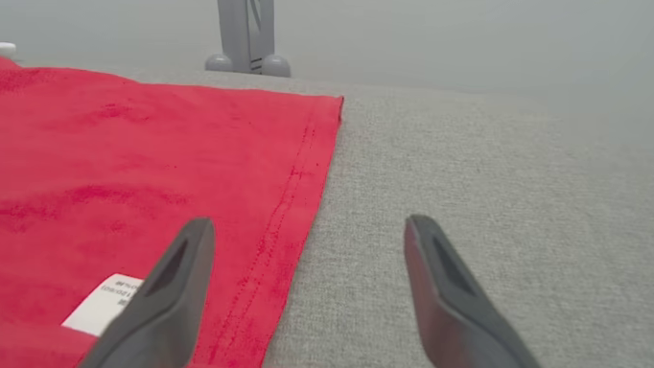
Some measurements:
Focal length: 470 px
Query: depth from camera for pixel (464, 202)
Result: 0.219 metres
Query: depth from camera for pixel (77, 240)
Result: 0.172 metres
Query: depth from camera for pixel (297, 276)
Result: 0.175 metres
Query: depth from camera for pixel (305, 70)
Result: 0.630 metres
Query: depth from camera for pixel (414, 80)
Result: 0.617 metres
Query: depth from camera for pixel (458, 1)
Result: 0.551 metres
